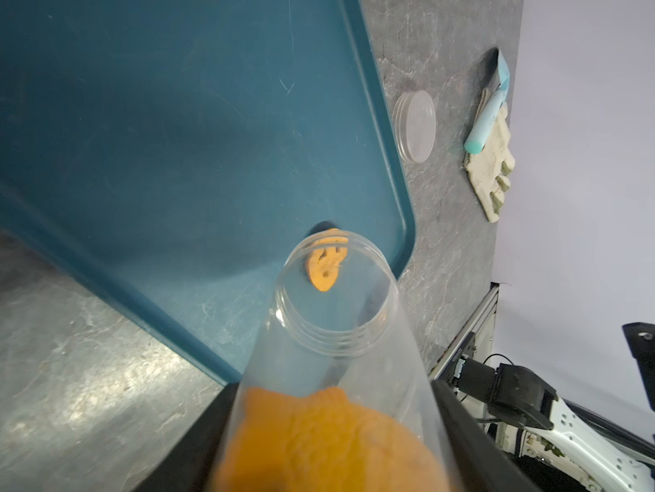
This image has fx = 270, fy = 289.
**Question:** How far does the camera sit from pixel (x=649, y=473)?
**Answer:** 42.3 cm

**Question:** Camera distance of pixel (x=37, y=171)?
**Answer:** 9.8 cm

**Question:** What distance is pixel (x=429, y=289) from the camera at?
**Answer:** 39.1 cm

